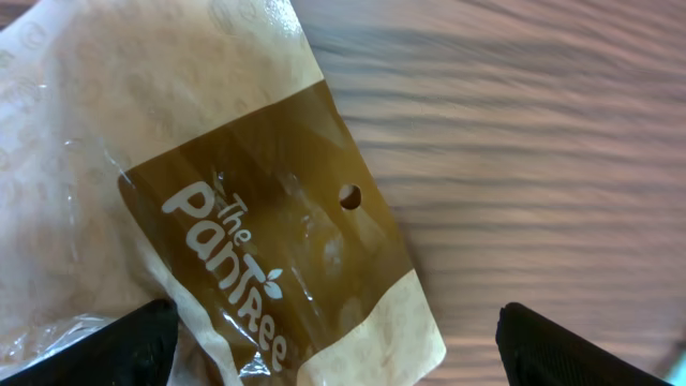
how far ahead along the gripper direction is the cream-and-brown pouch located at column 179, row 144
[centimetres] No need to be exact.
Roughly 2 cm ahead of the tips.
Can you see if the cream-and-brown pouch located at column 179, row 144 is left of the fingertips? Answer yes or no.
yes
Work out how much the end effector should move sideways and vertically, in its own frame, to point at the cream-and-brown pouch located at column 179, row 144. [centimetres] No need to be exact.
Go 4 cm left and 4 cm up.
